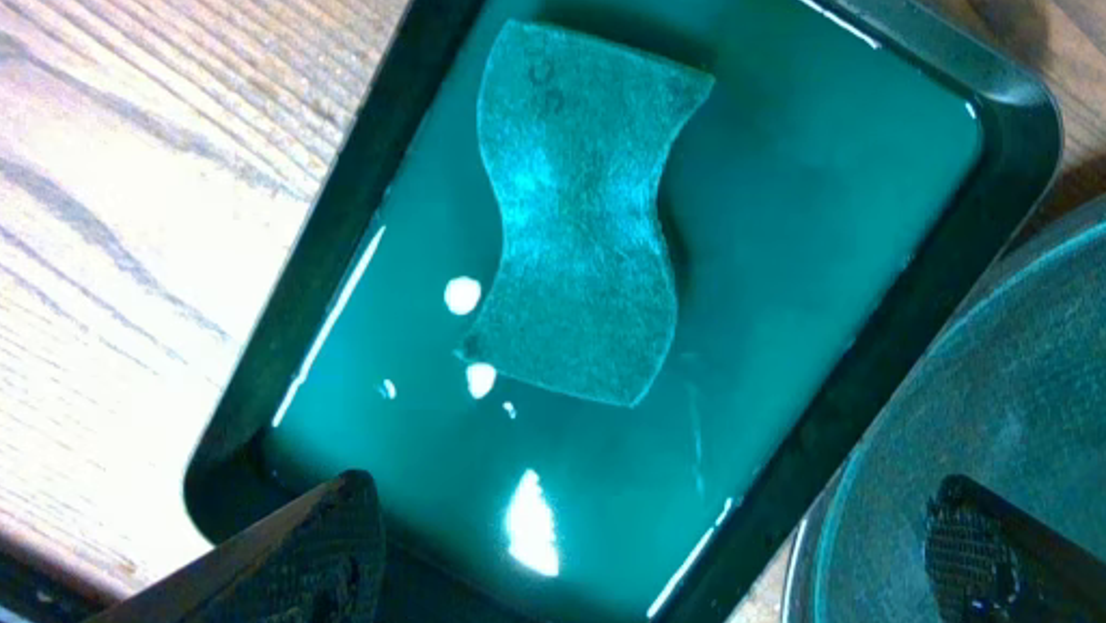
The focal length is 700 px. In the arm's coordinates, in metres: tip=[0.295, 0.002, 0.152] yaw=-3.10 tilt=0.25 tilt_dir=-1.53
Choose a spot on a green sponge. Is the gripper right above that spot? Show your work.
Green sponge: at (589, 104)
Going straight down, the gripper lands at: (651, 279)
Error right in the image ≈ -0.019 m
Error up in the image ≈ 0.056 m
Image right, in the arm's axes = (cos(yaw), sin(yaw)) = (cos(-3.10), sin(-3.10)) = (-0.999, -0.042)
Image up, in the arm's axes = (-sin(yaw), cos(yaw)) = (0.042, -0.999)
Move = error right × image right + error up × image up = -0.019 × (-0.999, -0.042) + 0.056 × (0.042, -0.999) = (0.021, -0.055) m
Goal = tip + move = (0.295, 0.002) + (0.021, -0.055) = (0.316, -0.053) m
Length of the move = √(0.021² + (-0.055)²) = 0.059 m
Lined up (within 0.02 m)? 0.059 ≥ 0.02, so no
